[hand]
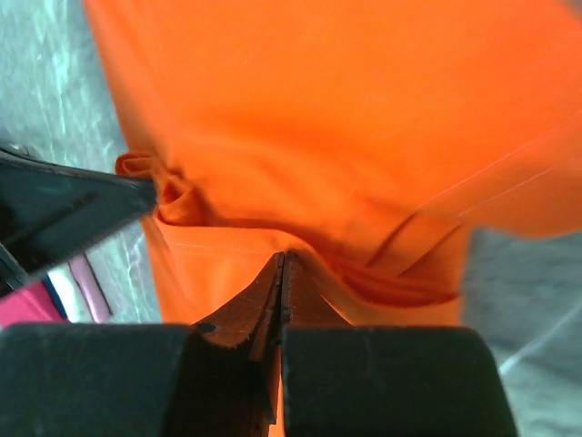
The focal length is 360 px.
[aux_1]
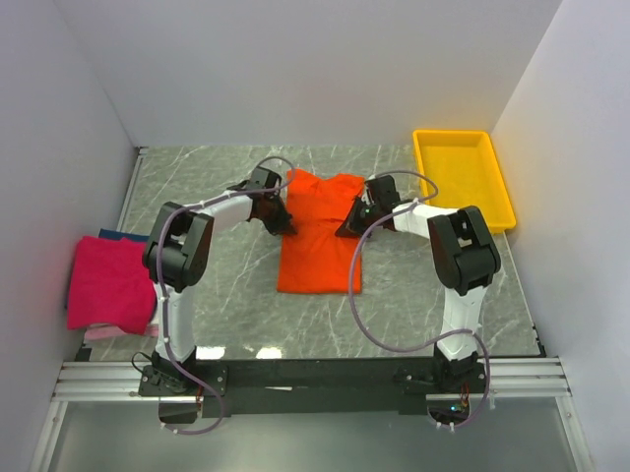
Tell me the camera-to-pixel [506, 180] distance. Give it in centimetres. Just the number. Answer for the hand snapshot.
9.1
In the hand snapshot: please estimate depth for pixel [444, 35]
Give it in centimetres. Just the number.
8.6
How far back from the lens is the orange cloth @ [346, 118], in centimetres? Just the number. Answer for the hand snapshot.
11.2
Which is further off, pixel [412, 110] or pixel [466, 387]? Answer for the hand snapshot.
pixel [412, 110]
